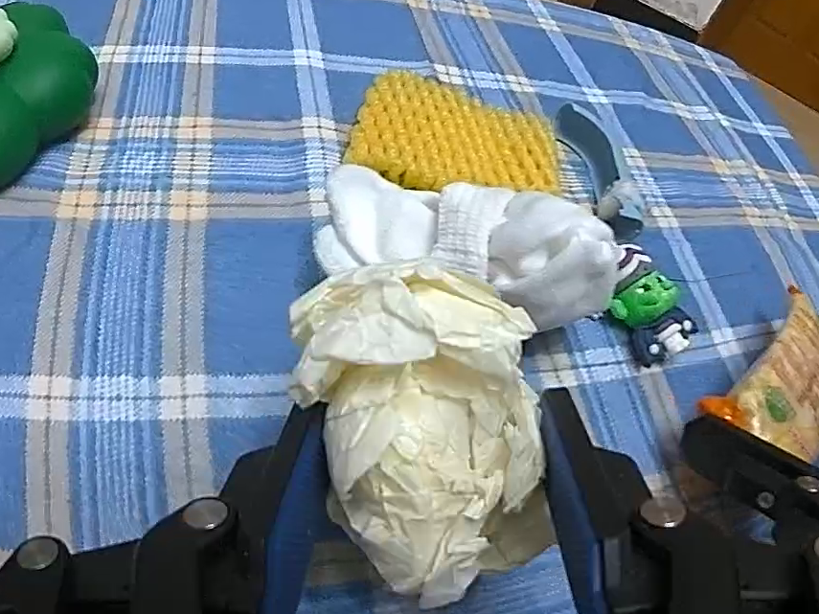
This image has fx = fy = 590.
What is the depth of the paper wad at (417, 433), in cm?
10.9
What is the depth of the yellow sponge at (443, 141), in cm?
22.2
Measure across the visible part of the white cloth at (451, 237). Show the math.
True span ≈ 8.2 cm
Endpoints: (328, 205), (614, 281)
Span in pixels = √((614 − 328)² + (281 − 205)²) = 296 px
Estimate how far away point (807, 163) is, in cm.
36.0
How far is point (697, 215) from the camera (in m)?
0.27
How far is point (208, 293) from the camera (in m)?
0.17
